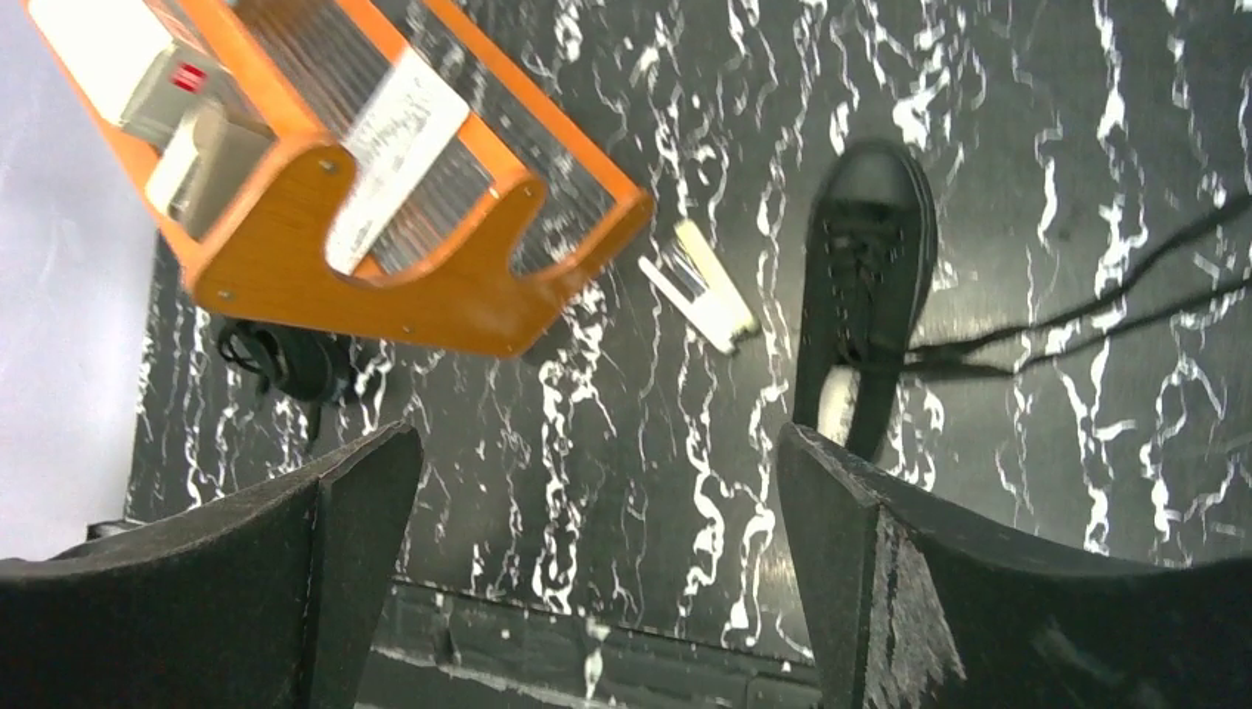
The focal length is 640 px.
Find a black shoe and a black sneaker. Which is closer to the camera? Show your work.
Black shoe: pixel (297, 358), depth ~ 61.0 cm
Black sneaker: pixel (871, 250), depth ~ 43.7 cm
Comparison: 43.7 < 61.0
Answer: black sneaker
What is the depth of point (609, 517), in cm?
54.3
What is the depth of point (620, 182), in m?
0.536
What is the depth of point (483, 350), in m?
0.536
